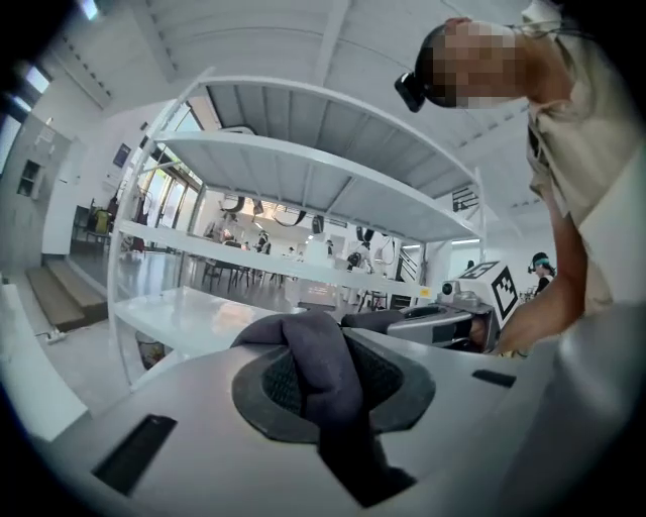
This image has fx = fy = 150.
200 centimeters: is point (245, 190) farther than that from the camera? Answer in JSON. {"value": false}
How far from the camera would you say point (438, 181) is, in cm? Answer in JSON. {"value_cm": 100.3}
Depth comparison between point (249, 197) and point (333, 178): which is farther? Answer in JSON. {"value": "point (249, 197)"}
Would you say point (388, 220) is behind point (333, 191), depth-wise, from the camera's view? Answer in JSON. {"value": true}
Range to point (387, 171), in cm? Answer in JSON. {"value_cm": 109.6}
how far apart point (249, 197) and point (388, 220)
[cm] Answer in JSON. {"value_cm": 103.0}
